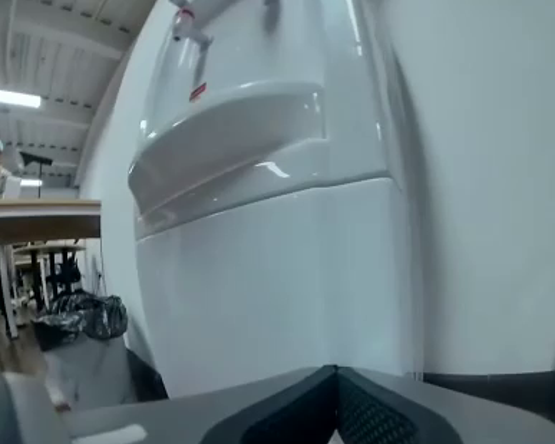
<question>How much distance separates the camera from the point at (340, 255)?</question>
<answer>about 111 millimetres</answer>
<question>Distance to the point at (287, 204) exceeds distance to the point at (364, 139) by how much?</question>
<answer>about 23 millimetres</answer>
<question>Give me the depth of the point at (330, 311).</question>
<answer>about 110 millimetres</answer>
<question>Would the point at (280, 181) be more than 70 millimetres from the camera in this shot? True or false?</question>
<answer>true</answer>
<question>Give me the depth of the point at (343, 75).</question>
<answer>about 126 millimetres</answer>
<question>the camera and the point at (288, 318) less than 70 millimetres apart? True or false?</question>
<answer>false</answer>
